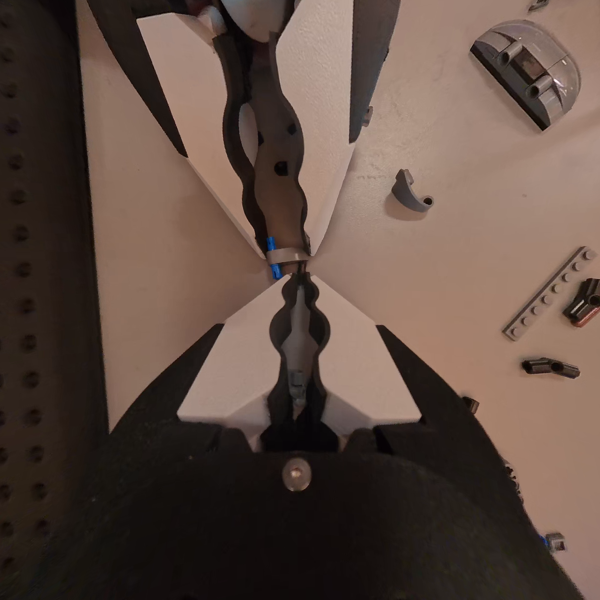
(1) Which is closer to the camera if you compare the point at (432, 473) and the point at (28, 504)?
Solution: the point at (432, 473)
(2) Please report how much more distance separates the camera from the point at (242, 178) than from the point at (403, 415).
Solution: 49 mm
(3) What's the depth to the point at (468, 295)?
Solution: 148 mm
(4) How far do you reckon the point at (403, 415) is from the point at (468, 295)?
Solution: 116 mm
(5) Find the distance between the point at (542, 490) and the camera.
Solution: 143 mm
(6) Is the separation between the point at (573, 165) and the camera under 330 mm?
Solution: yes
